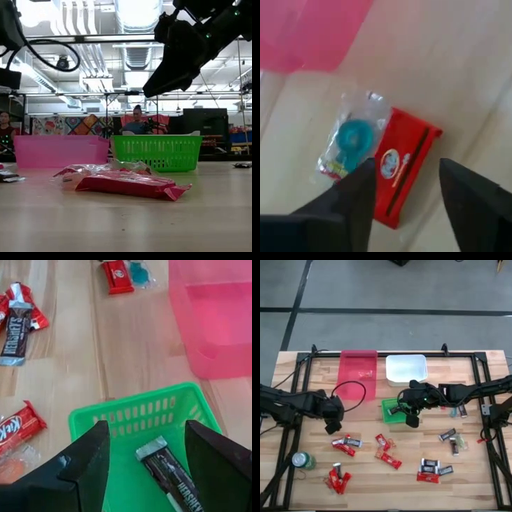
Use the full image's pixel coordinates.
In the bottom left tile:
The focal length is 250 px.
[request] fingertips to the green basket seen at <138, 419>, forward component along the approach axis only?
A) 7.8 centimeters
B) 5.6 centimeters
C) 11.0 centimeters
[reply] C
